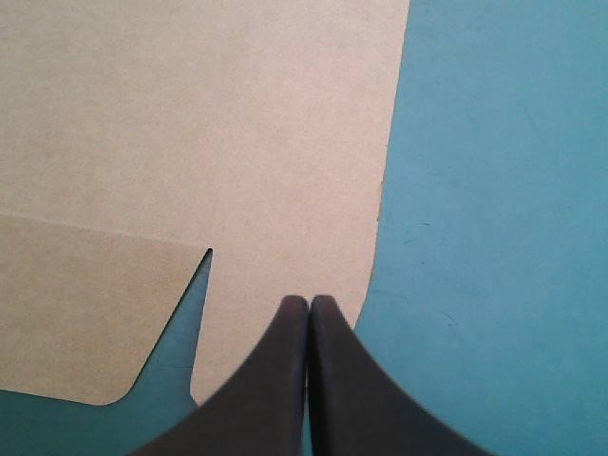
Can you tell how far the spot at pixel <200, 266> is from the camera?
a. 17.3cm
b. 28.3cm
b
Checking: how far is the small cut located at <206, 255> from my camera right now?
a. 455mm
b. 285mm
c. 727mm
b
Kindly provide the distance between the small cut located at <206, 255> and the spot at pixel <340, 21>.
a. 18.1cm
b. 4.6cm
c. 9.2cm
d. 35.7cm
a
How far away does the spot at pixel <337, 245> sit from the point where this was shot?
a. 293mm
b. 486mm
a
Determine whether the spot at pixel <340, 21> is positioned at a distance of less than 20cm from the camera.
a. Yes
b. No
b
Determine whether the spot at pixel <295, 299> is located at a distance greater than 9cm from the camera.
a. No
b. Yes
b
